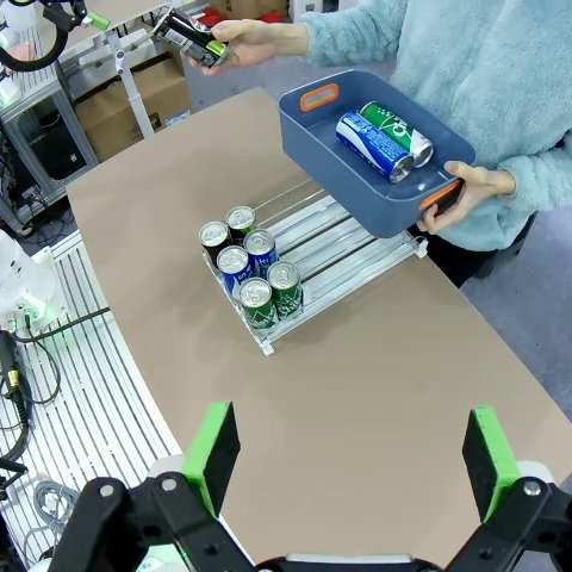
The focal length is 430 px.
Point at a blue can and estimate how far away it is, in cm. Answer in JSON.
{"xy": [359, 134], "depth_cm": 62.7}
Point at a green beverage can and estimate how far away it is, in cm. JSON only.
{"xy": [374, 112], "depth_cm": 65.2}
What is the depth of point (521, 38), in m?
0.505
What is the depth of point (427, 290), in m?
0.818
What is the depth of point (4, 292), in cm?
78.2
